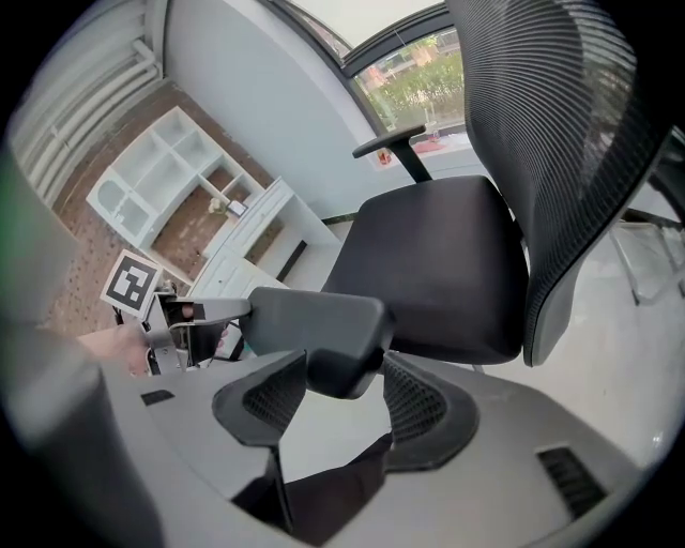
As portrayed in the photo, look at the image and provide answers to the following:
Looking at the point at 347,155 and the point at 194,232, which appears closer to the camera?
the point at 347,155

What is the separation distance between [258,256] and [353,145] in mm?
1377

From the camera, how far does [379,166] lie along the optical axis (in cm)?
100.8

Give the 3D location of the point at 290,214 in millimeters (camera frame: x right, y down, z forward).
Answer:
(-514, -550, 1480)

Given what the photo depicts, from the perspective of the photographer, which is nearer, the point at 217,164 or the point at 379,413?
the point at 379,413

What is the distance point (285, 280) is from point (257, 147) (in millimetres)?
1444

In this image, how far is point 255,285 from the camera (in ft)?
3.367

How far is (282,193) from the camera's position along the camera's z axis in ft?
3.507

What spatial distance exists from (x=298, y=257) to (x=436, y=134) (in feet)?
5.811

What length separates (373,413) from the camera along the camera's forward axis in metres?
0.771

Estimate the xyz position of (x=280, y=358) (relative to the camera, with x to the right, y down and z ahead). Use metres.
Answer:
(-0.038, 0.052, 0.087)

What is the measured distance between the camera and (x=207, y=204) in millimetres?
1196

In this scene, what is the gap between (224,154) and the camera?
1.014m

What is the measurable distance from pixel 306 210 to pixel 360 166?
0.546 metres

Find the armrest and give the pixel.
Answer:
(316, 326)

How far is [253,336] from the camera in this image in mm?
182

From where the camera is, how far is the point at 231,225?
1.321m

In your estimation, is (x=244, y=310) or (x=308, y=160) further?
(x=308, y=160)
